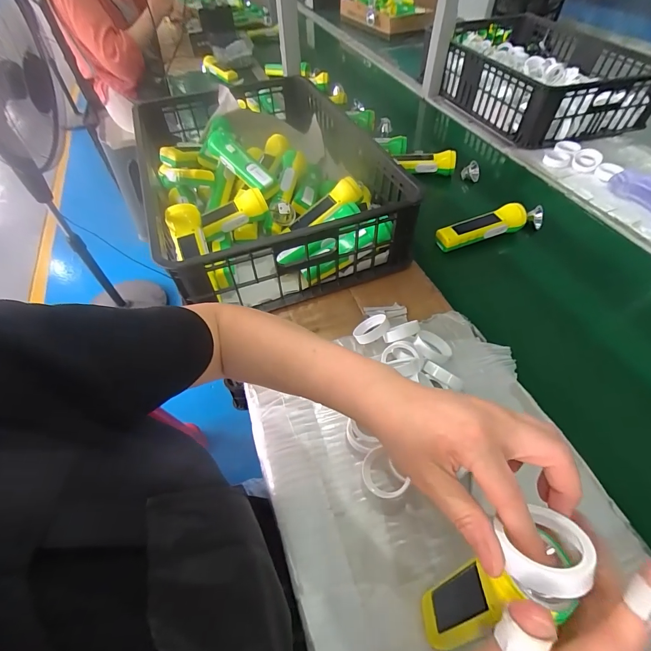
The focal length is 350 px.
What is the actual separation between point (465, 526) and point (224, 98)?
891mm

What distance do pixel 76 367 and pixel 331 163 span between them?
0.704 m

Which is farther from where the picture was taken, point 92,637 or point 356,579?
point 356,579

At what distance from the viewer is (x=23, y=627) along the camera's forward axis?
0.145m

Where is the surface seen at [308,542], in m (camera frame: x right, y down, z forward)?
(-0.017, 0.222, 0.358)

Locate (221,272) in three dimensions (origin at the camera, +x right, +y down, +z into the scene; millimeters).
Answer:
(-161, -83, 546)

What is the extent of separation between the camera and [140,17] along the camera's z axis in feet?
4.204

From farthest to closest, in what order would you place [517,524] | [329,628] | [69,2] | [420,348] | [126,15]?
[126,15]
[69,2]
[420,348]
[329,628]
[517,524]

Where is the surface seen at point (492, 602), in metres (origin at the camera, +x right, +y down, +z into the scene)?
(0.110, 0.184, 0.232)

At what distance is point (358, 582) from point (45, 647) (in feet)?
0.870

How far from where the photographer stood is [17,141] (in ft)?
3.064

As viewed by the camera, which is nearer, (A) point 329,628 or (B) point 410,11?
(A) point 329,628

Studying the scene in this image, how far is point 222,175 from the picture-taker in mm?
666

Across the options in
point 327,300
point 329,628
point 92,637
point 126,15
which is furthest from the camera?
point 126,15

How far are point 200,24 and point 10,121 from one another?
0.838 meters

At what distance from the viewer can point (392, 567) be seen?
349mm

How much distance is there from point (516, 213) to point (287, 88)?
2.041ft

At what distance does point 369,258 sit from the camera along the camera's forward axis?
57.7cm

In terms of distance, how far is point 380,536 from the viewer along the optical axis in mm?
363

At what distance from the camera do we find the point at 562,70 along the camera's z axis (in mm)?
1051

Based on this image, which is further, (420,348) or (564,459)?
(420,348)

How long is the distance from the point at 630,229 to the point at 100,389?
85.9 cm

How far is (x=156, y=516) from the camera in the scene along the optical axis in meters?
0.220
